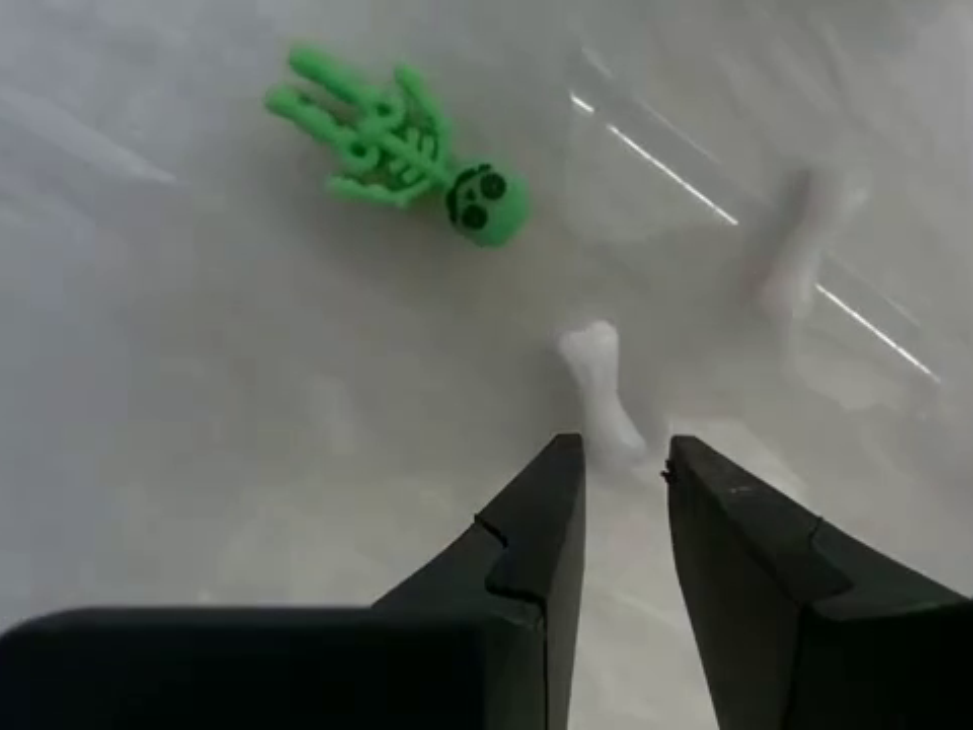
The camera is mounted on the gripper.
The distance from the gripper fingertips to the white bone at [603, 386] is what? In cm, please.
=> Something like 1.6 cm.
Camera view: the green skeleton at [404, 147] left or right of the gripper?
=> Confirmed: left.
